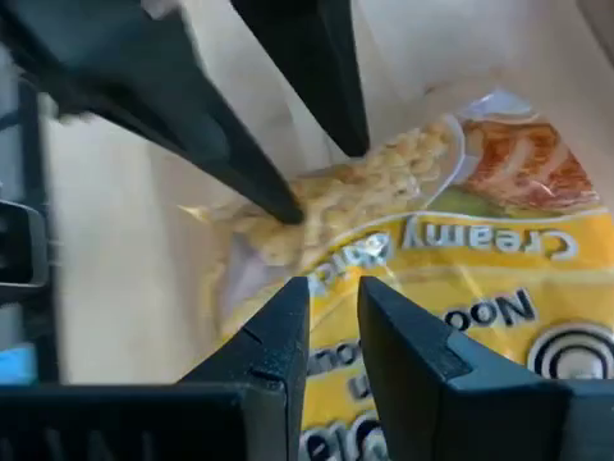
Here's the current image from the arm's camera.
> Depth estimate for the surface at <271, 173>, please.
The photo places the surface at <271, 173> at a depth of 12.4 cm.
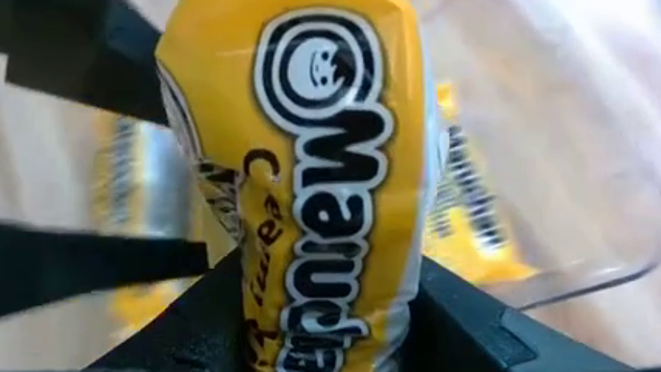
> Depth estimate for the surface at <456, 42>, please.
The photo places the surface at <456, 42> at a depth of 39.3 cm.
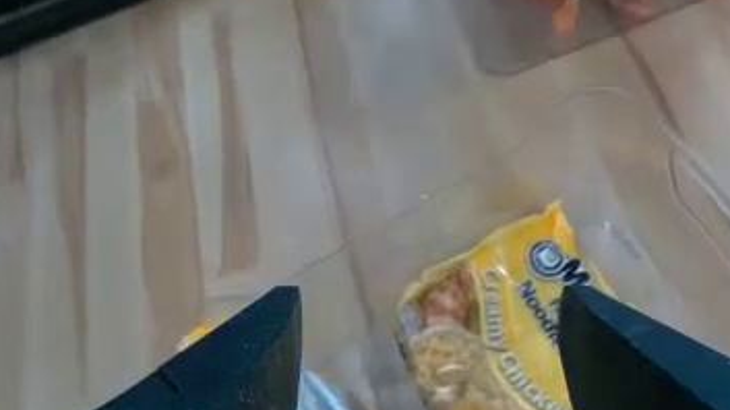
> Depth estimate for the surface at <464, 286>, please.
The photo places the surface at <464, 286> at a depth of 35.6 cm.
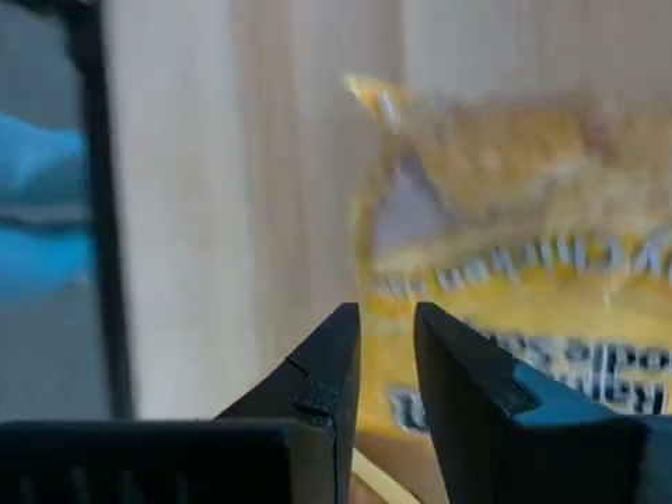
> Depth estimate for the surface at <199, 231>, please.
The photo places the surface at <199, 231> at a depth of 19.7 cm.
